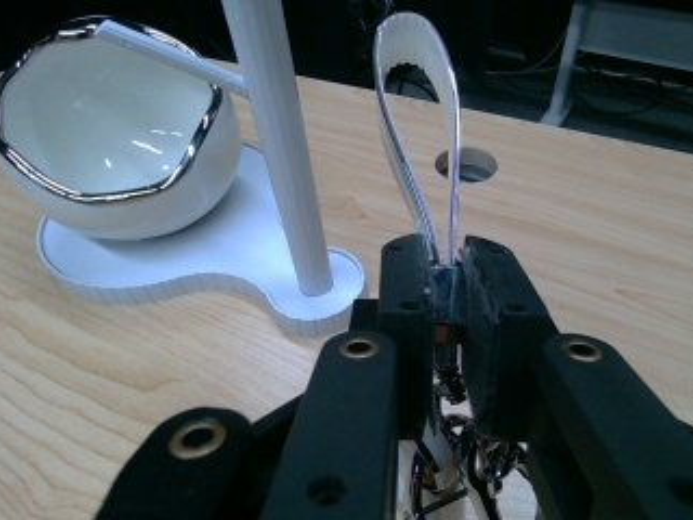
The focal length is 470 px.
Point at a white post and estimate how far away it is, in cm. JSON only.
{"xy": [256, 24], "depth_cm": 16.0}
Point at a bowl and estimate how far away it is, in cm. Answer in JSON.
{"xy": [113, 128], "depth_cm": 31.7}
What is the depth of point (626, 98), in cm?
176.4
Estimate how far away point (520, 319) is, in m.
0.078
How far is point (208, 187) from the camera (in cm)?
28.8
